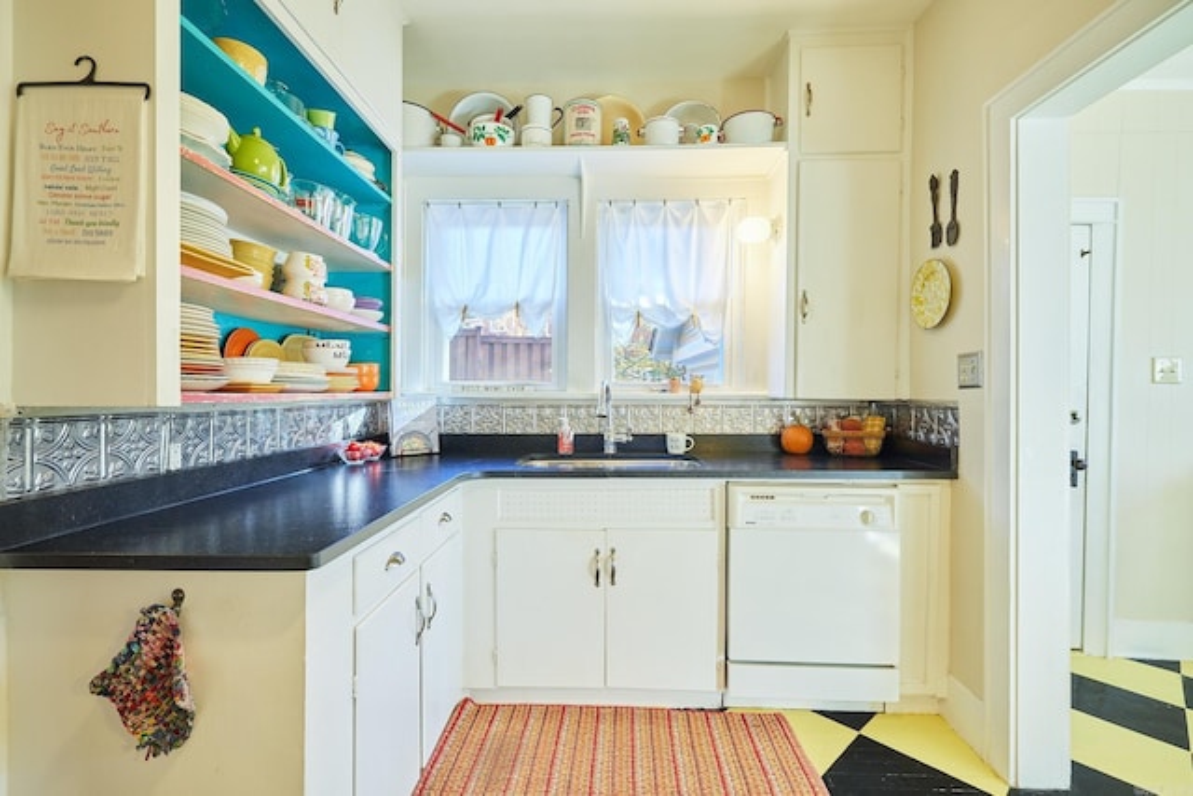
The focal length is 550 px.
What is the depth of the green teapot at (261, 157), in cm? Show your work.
Endpoints: (230, 129), (286, 193)
Physical size ≈ 21.1 cm
Apparent size = sqrt((286 - 230)^2 + (193 - 129)^2) = 85 px
Depth = focal length * physical size / apparent size = 550 * 21.1 / 85 = 136.5 cm
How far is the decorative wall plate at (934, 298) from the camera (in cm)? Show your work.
Endpoints: (930, 258), (930, 330)
Physical size ≈ 26.8 cm
Apparent size = 330 - 258 = 72 px
Depth = focal length * physical size / apparent size = 550 * 26.8 / 72 = 204.7 cm
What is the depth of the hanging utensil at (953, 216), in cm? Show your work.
Endpoints: (952, 169), (952, 246)
Physical size ≈ 27.4 cm
Apparent size = 246 - 169 = 77 px
Depth = focal length * physical size / apparent size = 550 * 27.4 / 77 = 195.7 cm
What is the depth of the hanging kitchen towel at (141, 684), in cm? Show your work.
Endpoints: (142, 608), (156, 758)
Physical size ≈ 25.5 cm
Apparent size = sqrt((156 - 142)^2 + (758 - 608)^2) = 151 px
Depth = focal length * physical size / apparent size = 550 * 25.5 / 151 = 92.9 cm
